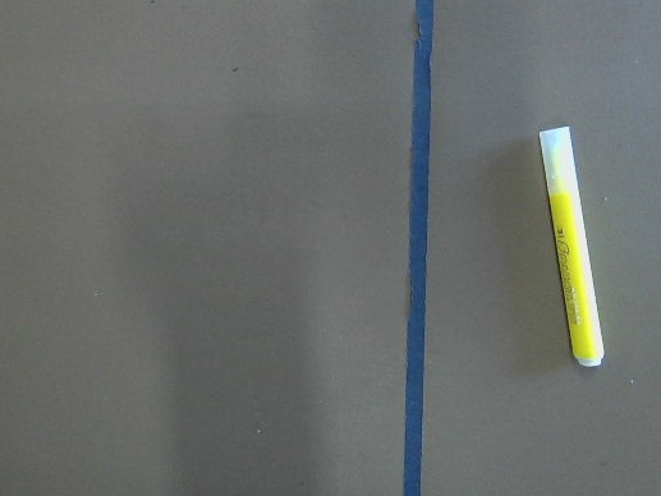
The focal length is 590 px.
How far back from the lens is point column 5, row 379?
Point column 5, row 379 sits about 37.3 cm away.
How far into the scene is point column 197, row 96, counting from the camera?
Its depth is about 34.7 cm.
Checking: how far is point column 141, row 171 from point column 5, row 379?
Around 16.1 cm, point to point.
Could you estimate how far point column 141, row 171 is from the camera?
35.4 cm, roughly.
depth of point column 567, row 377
Around 34.9 cm.
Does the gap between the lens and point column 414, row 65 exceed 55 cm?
no
